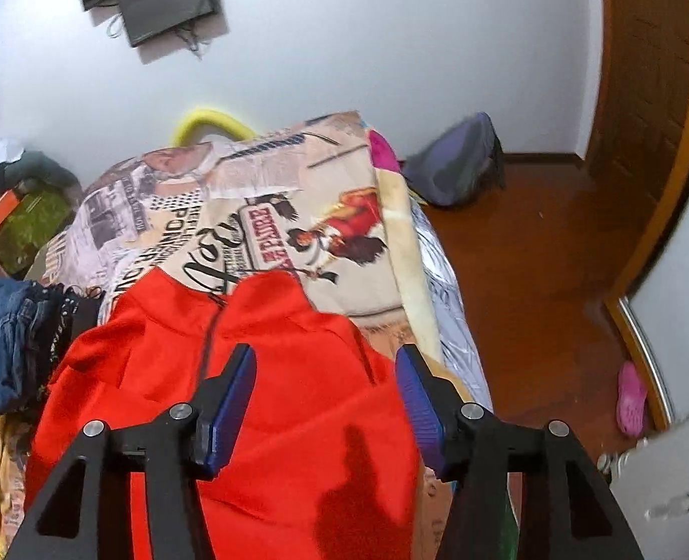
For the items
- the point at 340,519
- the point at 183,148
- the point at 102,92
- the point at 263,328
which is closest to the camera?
the point at 340,519

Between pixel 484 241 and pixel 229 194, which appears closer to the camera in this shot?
pixel 229 194

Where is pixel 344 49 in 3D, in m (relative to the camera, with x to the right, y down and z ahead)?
(0.018, -0.940, 1.002)

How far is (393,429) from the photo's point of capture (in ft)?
0.72

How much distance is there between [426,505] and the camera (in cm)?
19.6

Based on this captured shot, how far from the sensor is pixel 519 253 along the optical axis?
107.5cm

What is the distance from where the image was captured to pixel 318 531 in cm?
16.9

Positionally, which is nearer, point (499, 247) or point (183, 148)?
point (183, 148)

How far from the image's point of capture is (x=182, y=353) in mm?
273

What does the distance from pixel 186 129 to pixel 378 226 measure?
3.735 feet

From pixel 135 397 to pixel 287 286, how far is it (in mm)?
212

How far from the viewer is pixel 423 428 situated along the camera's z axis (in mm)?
81

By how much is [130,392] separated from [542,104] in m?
1.93

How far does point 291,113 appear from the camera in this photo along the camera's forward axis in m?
1.20

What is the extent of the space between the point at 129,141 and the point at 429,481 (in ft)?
5.41

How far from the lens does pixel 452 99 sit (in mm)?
1207

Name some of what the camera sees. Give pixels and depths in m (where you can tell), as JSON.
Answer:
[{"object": "pink shoe", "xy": [630, 397]}, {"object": "bed", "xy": [332, 224], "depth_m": 0.499}]

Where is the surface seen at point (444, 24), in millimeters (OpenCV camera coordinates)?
(449, -1074, 919)
